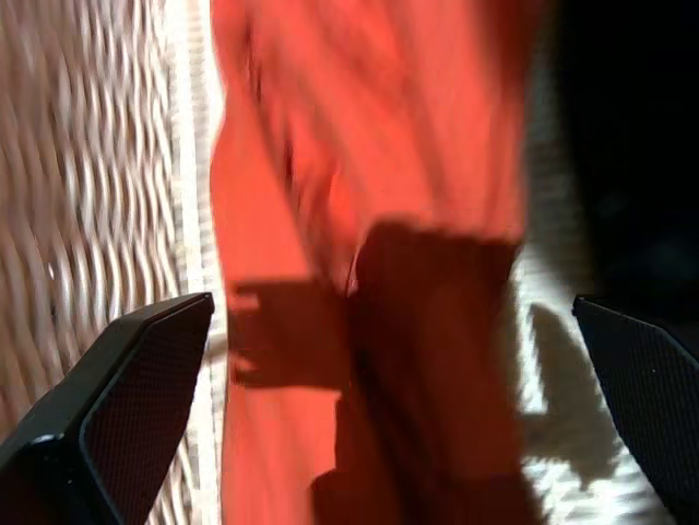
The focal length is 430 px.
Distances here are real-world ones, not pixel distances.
Query: Checking: how far is the point at (601, 308) from the point at (636, 371)?
Result: 0.6 inches
Query: Give me the range from the camera to the point at (676, 496).
Result: 3.0 inches
Query: Check: the point at (649, 456) nearer than 2 inches to camera?
Result: No
Query: Estimate how far from the lens the point at (601, 308) is.
Result: 3.6 inches
Query: Camera-to-point at (637, 400) range?
Result: 3.4 inches
Query: Depth of the point at (688, 333) from the viewer?
Result: 2.9 inches
Query: Determine whether the point at (636, 371) is located at a distance greater than 2 inches from the camera.
Result: Yes
Query: Can you estimate how far the point at (637, 400) is from the point at (676, 496)?
Result: 0.7 inches
